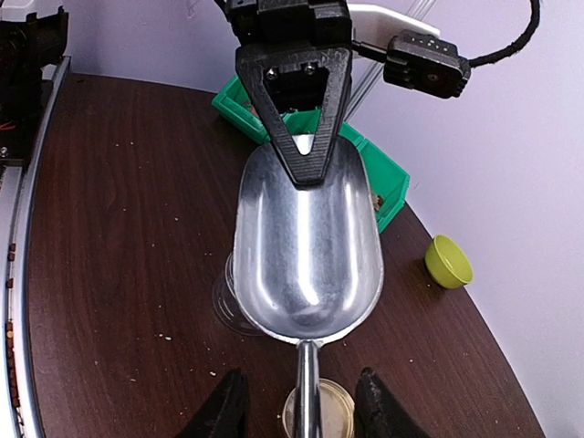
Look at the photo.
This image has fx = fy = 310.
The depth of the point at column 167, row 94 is 50.2 cm.
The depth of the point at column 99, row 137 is 35.5 cm.
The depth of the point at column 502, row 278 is 53.4 cm.
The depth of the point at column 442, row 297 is 51.8 cm.
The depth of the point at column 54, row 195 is 26.7 cm.
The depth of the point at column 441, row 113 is 64.5 cm.
